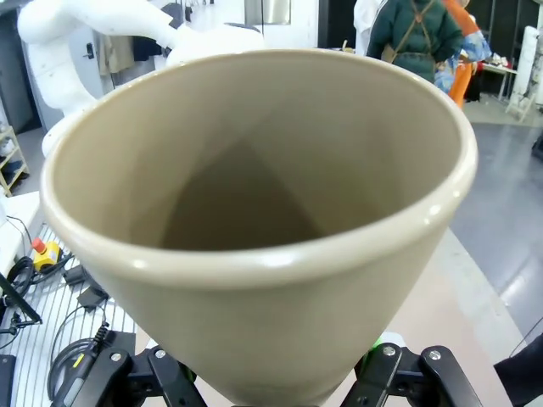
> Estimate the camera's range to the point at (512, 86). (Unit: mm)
3863 mm
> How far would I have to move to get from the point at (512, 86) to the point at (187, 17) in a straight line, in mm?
5218 mm
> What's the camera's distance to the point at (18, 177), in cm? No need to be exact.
245 cm
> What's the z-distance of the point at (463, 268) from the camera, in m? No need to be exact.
1.60 m
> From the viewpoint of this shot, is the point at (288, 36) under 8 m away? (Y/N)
Y
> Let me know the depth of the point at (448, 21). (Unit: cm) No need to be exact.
136 cm
